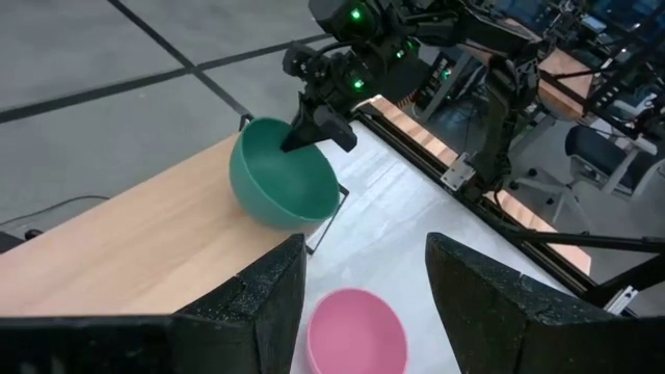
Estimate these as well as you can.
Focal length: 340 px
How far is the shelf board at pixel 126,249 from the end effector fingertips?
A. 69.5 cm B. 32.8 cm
B
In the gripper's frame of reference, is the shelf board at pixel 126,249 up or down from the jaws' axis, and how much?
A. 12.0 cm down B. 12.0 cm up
A
